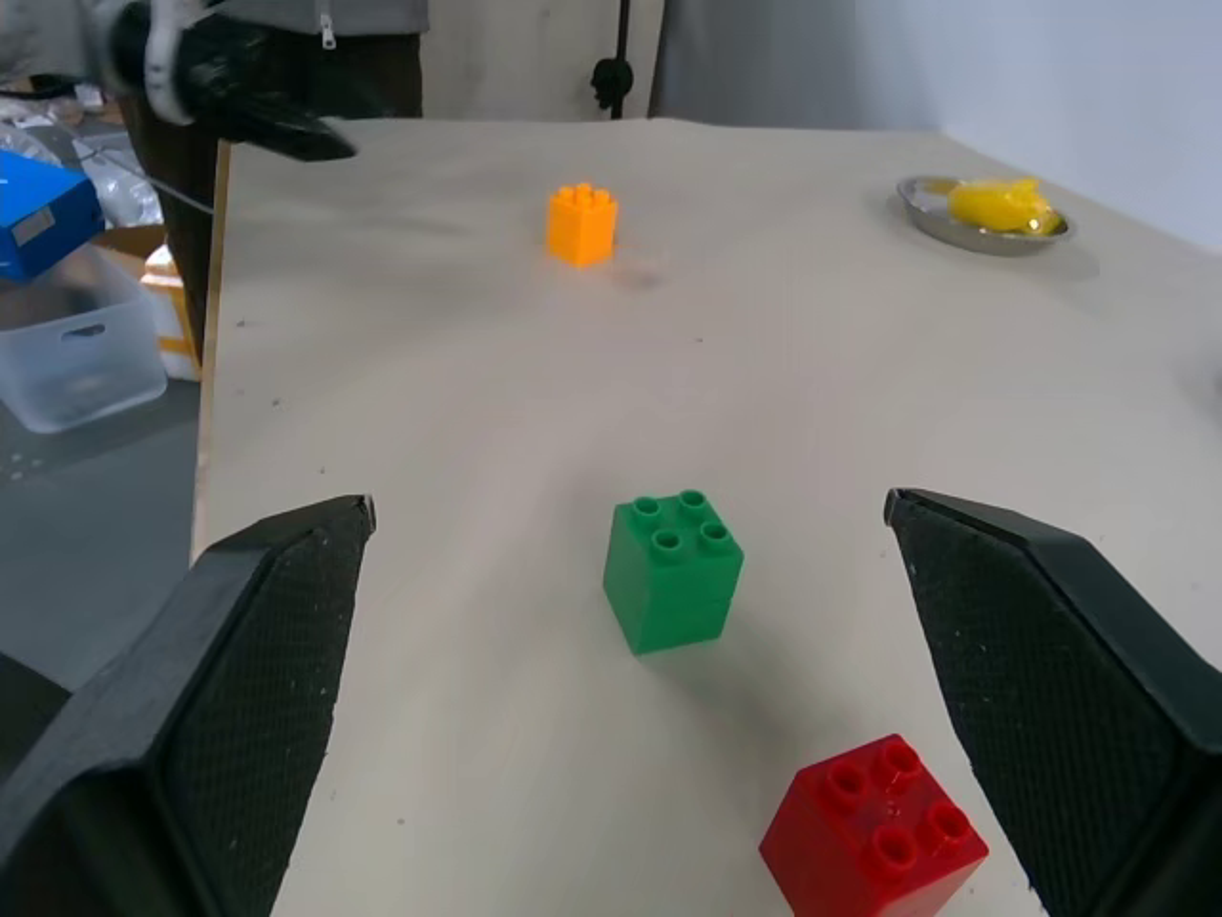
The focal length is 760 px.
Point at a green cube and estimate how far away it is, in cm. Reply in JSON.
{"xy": [669, 572], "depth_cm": 21.8}
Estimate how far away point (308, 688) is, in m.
0.080
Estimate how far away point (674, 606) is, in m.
0.228
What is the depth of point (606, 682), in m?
0.227
